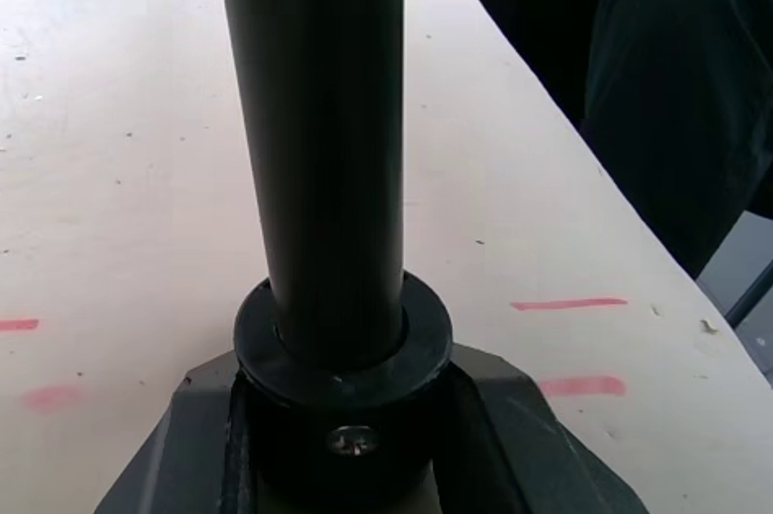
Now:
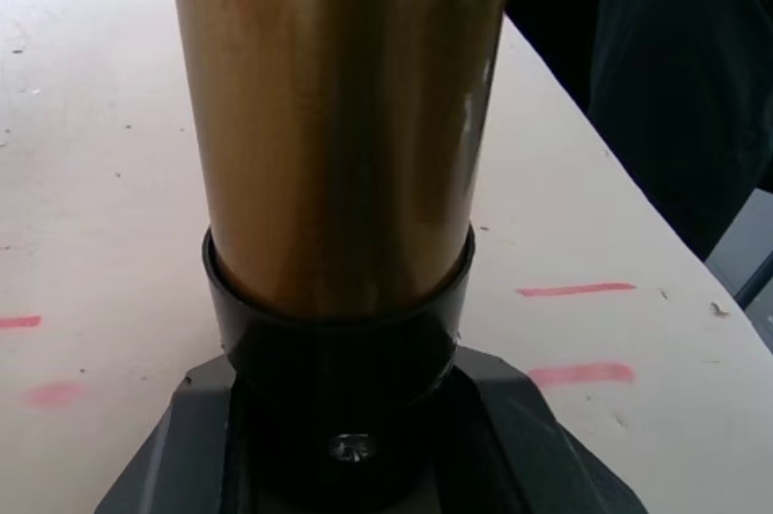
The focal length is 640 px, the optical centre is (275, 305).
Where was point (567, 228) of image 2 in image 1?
[561, 244]
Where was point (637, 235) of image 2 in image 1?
[630, 251]
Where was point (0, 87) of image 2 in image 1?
[2, 92]
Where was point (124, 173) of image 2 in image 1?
[124, 180]
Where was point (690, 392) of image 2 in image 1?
[681, 407]
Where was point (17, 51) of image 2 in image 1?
[19, 57]
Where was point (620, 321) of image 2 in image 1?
[613, 336]
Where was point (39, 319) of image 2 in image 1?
[37, 322]
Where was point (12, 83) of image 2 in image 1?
[14, 89]
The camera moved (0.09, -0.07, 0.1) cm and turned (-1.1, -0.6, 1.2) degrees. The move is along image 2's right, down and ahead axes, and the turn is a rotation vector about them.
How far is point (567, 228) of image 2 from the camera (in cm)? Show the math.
Match in image 1: (561, 244)
Lens distortion: small
With the camera's turn undone = (561, 244) rotated by (1.1, 0.6, -1.2) degrees = (568, 225)
Shift in y = 225 - 228 = -3 px, too small to triangulate
Depth ≈ 14.1 cm
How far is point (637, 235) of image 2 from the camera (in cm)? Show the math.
Match in image 1: (630, 251)
Lens distortion: small
With the camera's turn undone = (630, 251) rotated by (1.1, 0.6, -1.2) degrees = (638, 231)
Shift in y = 231 - 235 = -4 px, too small to triangulate
Depth ≈ 13.9 cm
